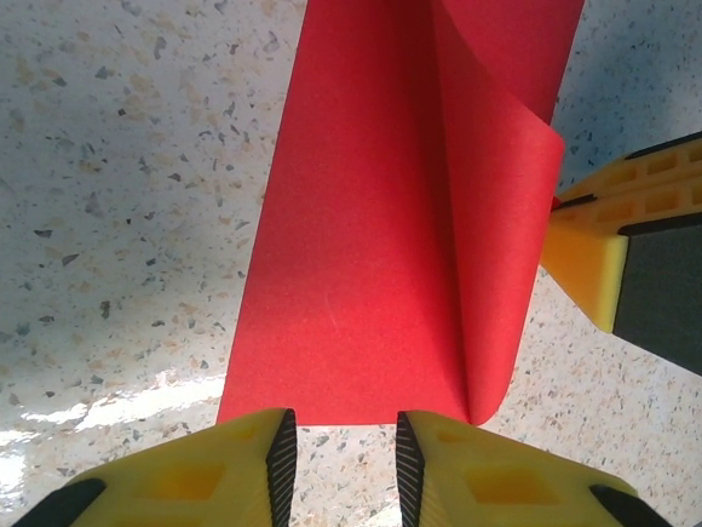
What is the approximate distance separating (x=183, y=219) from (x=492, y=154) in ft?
0.260

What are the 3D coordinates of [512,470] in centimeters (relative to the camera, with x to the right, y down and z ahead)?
(2.3, 3.0, 6.9)

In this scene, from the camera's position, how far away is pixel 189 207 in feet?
0.380

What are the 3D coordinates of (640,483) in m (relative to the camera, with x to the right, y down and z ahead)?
(0.157, 0.119, 0.258)

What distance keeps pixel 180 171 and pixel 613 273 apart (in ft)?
0.390

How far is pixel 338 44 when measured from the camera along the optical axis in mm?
126

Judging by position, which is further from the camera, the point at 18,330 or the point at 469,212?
the point at 469,212

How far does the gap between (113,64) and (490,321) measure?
0.396 ft

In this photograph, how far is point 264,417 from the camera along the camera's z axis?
0.083 meters

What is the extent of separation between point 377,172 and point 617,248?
0.226 feet

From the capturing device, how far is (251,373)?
133 millimetres

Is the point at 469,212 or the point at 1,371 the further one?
the point at 469,212

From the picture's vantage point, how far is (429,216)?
14.9cm

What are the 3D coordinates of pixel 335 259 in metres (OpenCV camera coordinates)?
(-0.004, -0.001, 0.138)

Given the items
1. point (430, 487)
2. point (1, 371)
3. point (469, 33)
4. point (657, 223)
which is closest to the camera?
point (430, 487)

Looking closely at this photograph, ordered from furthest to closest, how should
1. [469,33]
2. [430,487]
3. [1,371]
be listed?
[469,33] > [1,371] > [430,487]

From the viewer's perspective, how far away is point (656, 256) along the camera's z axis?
124mm

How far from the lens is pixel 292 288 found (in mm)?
134

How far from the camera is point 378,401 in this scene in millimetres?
157

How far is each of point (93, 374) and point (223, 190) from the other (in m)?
0.055

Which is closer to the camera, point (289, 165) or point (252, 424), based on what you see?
point (252, 424)

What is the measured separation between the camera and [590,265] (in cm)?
13.8
